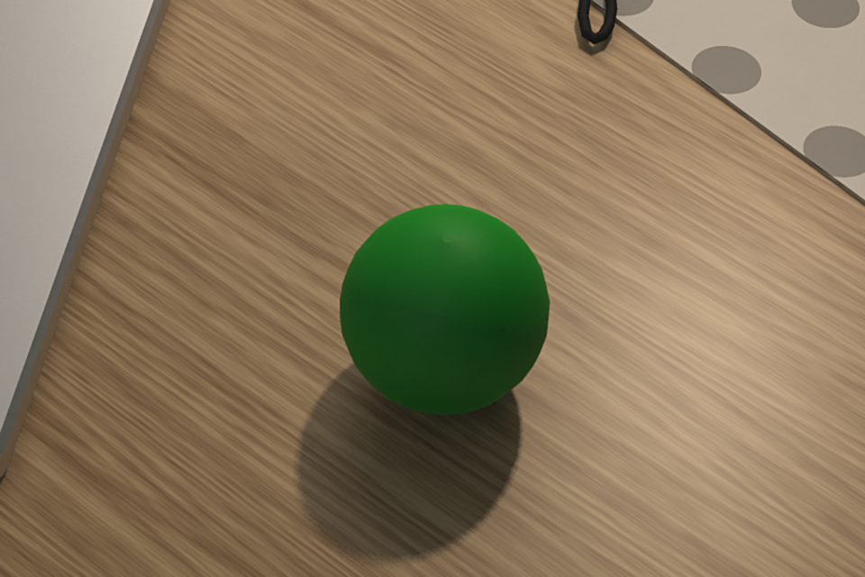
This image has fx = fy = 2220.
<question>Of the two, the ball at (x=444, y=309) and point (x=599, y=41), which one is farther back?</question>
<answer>point (x=599, y=41)</answer>
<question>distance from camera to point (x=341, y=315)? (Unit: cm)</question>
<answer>59 centimeters</answer>
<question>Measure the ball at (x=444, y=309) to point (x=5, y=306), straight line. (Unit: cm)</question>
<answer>13 centimeters</answer>
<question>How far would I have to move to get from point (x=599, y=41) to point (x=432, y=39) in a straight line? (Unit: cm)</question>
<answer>5 centimeters</answer>
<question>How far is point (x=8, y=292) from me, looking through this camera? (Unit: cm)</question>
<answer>62 centimeters</answer>
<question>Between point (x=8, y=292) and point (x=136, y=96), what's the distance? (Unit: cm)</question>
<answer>9 centimeters</answer>
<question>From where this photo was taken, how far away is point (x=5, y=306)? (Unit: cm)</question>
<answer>62 centimeters</answer>
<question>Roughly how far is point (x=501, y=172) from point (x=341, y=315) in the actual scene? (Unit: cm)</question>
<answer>10 centimeters</answer>
